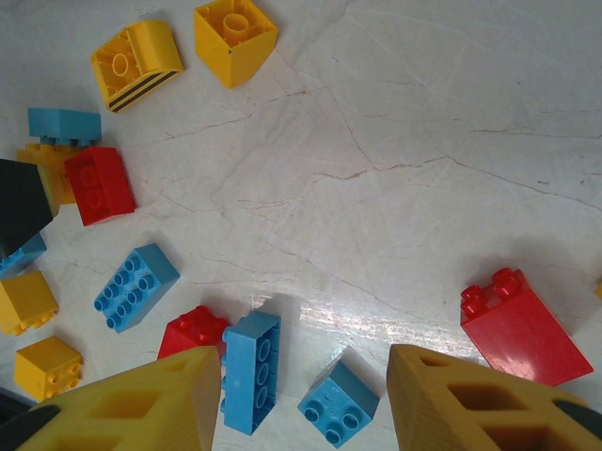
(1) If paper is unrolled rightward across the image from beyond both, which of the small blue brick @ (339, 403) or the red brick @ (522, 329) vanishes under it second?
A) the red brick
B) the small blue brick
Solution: A)
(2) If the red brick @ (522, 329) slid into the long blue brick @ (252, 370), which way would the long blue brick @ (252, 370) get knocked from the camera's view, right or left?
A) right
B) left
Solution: B)
